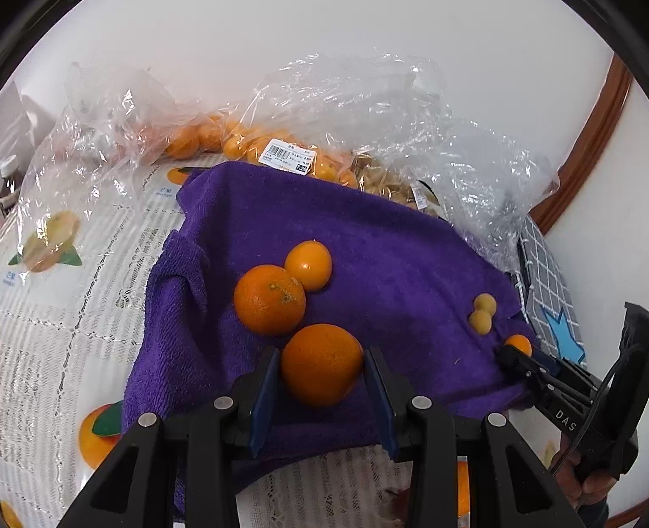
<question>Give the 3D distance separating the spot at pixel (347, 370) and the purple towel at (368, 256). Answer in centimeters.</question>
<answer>14.6</answer>
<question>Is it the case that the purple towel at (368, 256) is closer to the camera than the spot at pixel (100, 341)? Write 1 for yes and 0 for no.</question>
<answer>0</answer>
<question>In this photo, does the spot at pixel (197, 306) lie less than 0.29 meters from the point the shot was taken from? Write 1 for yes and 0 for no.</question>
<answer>1</answer>
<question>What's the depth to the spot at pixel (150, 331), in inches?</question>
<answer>3.9</answer>
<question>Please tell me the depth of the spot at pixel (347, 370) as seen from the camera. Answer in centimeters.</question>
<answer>10.7</answer>
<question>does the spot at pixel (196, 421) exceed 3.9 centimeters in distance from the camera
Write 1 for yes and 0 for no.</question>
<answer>1</answer>
